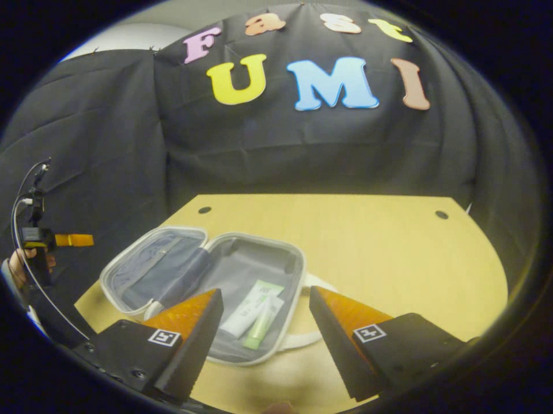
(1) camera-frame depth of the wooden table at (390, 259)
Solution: Seen from the camera, the wooden table at (390, 259) lies at a depth of 0.36 meters.
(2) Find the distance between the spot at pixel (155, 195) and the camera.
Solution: From the viewpoint of this photo, the spot at pixel (155, 195) is 0.86 meters away.
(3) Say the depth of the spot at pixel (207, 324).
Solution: The camera sees the spot at pixel (207, 324) at a depth of 0.09 meters.
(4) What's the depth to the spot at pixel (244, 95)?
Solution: The scene depth at the spot at pixel (244, 95) is 0.71 meters.
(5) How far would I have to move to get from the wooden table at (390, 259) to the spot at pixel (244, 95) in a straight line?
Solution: The wooden table at (390, 259) and the spot at pixel (244, 95) are 0.91 meters apart.
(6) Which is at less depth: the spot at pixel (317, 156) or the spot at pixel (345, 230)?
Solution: Looking at the spot at pixel (317, 156) and the spot at pixel (345, 230), the camera sits closer to the spot at pixel (345, 230).
